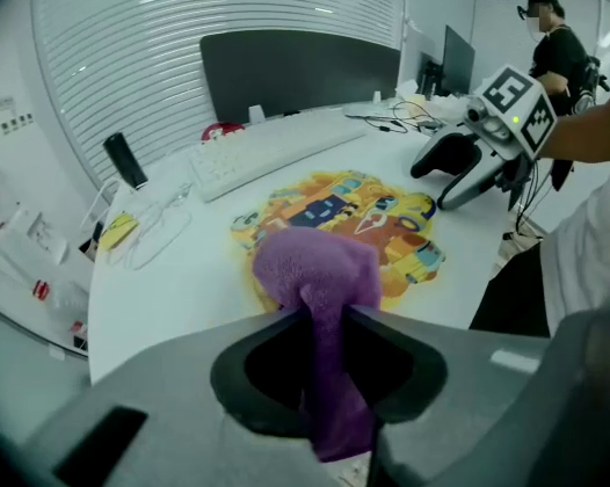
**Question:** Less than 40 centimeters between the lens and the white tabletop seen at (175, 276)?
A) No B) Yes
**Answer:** B

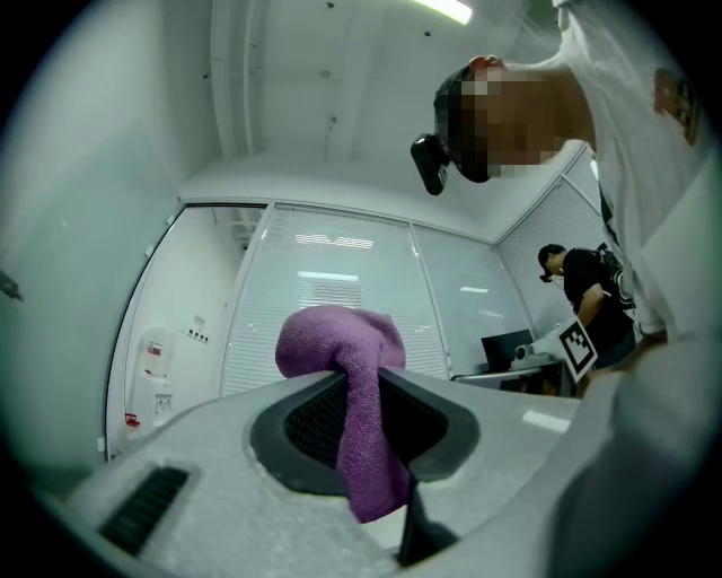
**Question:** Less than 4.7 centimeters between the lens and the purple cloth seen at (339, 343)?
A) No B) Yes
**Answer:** A

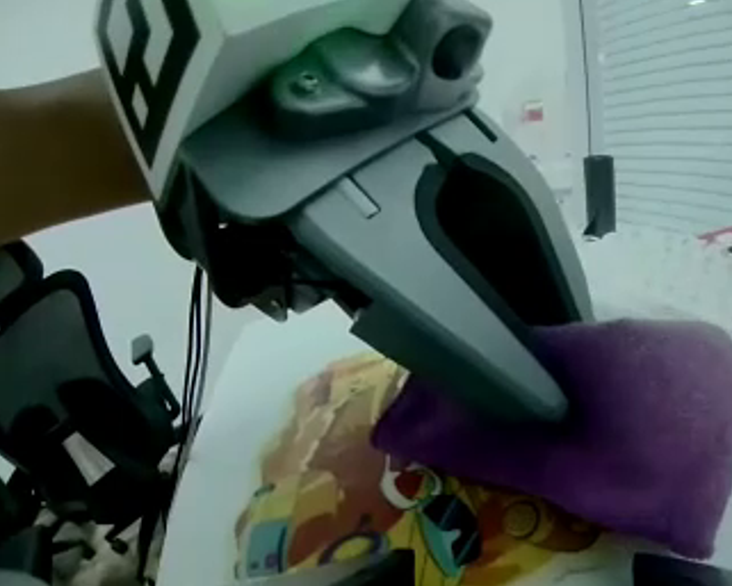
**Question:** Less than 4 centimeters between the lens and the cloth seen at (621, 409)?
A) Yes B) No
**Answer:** B

